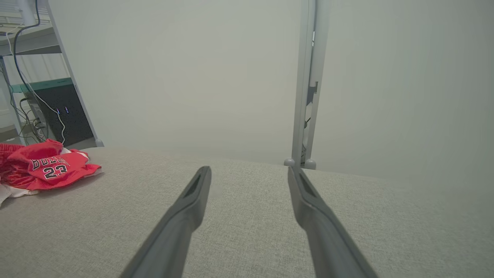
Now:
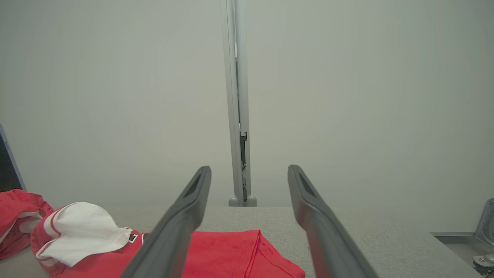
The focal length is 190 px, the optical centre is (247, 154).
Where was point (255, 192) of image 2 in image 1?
[314, 156]
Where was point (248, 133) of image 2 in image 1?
[320, 83]
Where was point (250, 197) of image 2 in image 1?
[308, 160]
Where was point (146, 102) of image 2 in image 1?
[203, 41]
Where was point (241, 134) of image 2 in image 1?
[310, 84]
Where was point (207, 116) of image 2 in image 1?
[272, 60]
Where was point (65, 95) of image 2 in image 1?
[124, 35]
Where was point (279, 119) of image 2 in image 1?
[366, 66]
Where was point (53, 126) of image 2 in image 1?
[114, 70]
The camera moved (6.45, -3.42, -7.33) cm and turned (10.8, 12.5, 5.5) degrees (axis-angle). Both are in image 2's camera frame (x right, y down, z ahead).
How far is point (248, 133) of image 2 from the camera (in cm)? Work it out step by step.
Same point in image 1: (320, 83)
Lens distortion: small
Without the rotation = (320, 83) rotated by (-10.8, -12.5, -5.5) degrees = (268, 120)
Disparity in x = 268 - 248 = 20 px
Pixels from centre = 268 - 247 = 21 px
Depth = (focal length * move right - pixels from centre * move ahead) / disparity = (190 * 6.45 - 21 * (-7.33)) / 20 = (1225.5 - (-153.93)) / 20 = 1379.43 / 20 = 69.0 cm
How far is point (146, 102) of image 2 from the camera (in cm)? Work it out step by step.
Same point in image 1: (203, 41)
Lens distortion: small
Without the rotation = (203, 41) rotated by (-10.8, -12.5, -5.5) degrees = (153, 85)
Disparity in y = 85 - 102 = -17 px
Pixels from centre = 85 - 154 = -69 px
Depth = (focal length * move down - pixels from centre * move ahead) / disparity = (190 * (-3.42) - (-69) * (-7.33)) / (-17) = (-649.8 - 505.77) / (-17) = -1155.57 / (-17) = 68.0 cm
